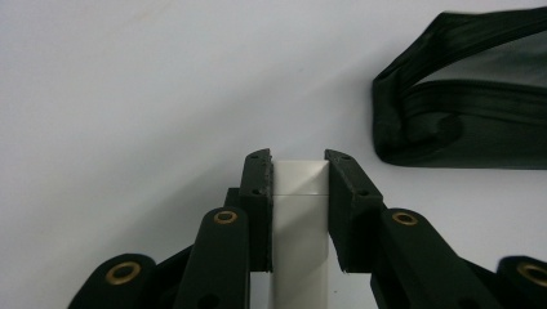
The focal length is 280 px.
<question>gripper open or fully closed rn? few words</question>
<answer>Partly open, around a white bar</answer>
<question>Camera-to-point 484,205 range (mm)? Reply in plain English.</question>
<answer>The camera is 166 mm from point 484,205.</answer>
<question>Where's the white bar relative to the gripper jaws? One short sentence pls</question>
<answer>The white bar is between the two black gripper jaws.</answer>
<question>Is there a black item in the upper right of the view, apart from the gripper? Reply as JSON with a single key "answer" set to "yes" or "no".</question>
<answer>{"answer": "yes"}</answer>
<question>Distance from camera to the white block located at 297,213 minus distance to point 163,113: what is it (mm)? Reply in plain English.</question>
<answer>I'd say -67 mm.</answer>
